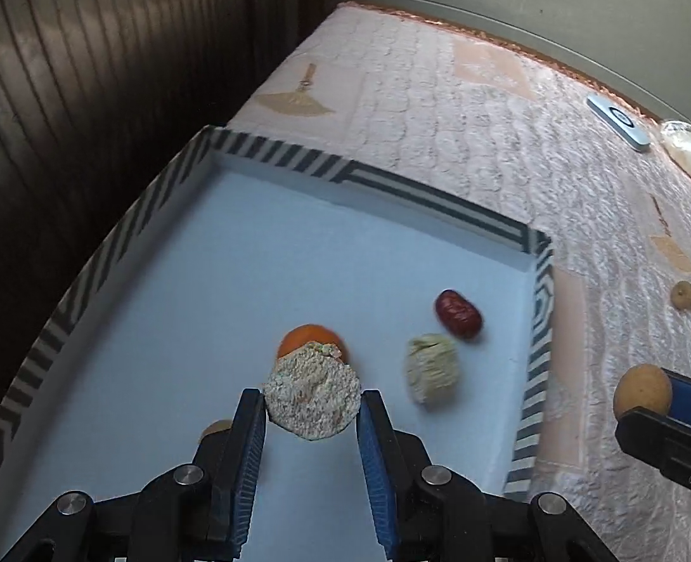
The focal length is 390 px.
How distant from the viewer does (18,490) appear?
12.4cm

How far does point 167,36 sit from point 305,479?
1.394ft

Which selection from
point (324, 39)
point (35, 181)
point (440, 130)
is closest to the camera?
point (35, 181)

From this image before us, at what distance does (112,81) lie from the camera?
272mm

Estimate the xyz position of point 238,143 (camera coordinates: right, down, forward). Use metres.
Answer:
(-0.066, -0.088, 0.229)

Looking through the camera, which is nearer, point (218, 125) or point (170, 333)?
point (170, 333)

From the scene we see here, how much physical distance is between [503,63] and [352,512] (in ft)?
1.730

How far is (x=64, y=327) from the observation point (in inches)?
6.08

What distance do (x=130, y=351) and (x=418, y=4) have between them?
0.765 meters

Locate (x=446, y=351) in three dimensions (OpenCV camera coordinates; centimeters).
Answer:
(4.5, 3.0, 16.8)

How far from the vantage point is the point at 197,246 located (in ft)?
0.716

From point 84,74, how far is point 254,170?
0.592 ft

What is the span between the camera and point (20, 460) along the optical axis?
129 millimetres

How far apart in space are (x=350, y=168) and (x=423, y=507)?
18.9cm

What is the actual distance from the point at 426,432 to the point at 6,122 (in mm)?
323

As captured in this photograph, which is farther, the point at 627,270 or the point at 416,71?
the point at 416,71

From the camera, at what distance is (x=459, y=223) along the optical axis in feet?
0.741

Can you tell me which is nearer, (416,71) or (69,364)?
(69,364)

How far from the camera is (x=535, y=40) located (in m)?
0.602

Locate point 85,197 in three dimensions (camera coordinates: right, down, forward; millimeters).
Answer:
(-228, -79, 286)

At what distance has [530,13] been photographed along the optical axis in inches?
22.11

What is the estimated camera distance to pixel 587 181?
1.026 ft

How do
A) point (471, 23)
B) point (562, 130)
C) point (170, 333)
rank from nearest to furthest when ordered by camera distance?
1. point (170, 333)
2. point (562, 130)
3. point (471, 23)
